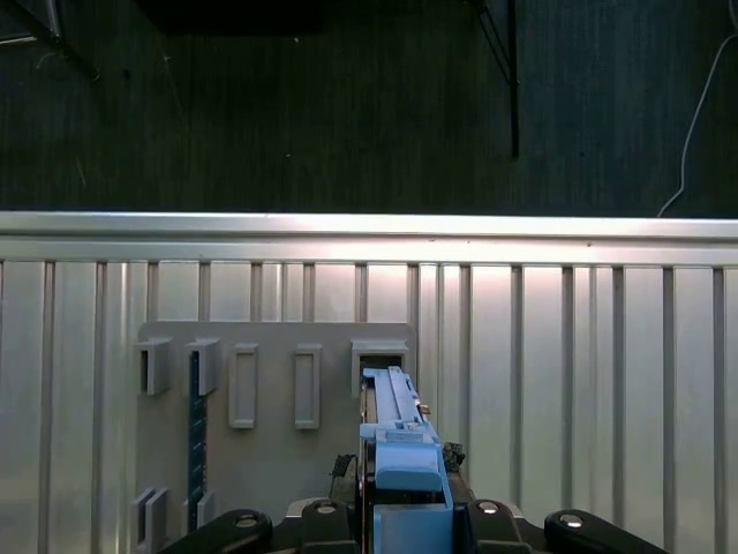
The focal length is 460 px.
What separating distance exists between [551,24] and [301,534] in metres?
1.42

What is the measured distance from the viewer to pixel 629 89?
3.929ft

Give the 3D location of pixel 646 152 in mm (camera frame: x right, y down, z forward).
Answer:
(731, -341, 1191)

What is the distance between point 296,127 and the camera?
1171 millimetres

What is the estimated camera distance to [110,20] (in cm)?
117.3

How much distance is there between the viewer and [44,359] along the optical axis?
1.125ft

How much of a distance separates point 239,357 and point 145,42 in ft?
3.89

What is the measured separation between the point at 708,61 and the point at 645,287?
125.0 cm

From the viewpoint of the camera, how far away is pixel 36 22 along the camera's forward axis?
0.96 meters

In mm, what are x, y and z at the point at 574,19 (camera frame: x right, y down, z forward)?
(548, -701, 1201)

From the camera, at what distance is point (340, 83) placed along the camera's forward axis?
117.6 cm

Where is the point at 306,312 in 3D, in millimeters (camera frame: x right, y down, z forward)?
(-48, 23, 346)

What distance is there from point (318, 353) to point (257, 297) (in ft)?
0.21

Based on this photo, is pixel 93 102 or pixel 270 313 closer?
pixel 270 313

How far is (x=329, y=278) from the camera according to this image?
34.7 centimetres

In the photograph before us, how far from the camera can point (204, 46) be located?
117.3 cm

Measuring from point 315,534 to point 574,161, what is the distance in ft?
4.19

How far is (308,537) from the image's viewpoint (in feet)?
0.31

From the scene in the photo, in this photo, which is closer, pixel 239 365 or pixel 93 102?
pixel 239 365

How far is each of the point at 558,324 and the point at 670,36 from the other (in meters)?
1.28

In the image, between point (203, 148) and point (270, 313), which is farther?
point (203, 148)
